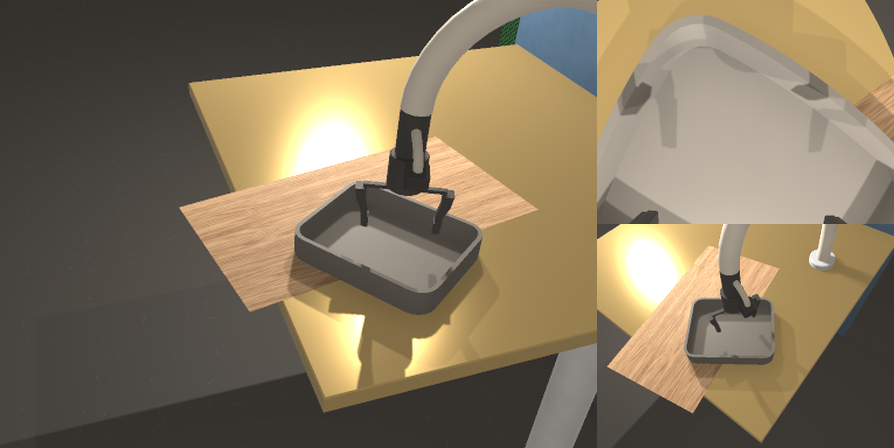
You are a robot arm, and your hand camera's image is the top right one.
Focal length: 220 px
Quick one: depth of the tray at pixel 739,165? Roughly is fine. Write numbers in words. one hundred sixty-eight millimetres
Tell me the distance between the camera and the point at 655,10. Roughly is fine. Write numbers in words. one hundred seventy-seven millimetres
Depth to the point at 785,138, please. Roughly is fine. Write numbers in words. one hundred seventy-three millimetres
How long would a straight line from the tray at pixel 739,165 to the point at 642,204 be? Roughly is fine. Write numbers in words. ninety millimetres
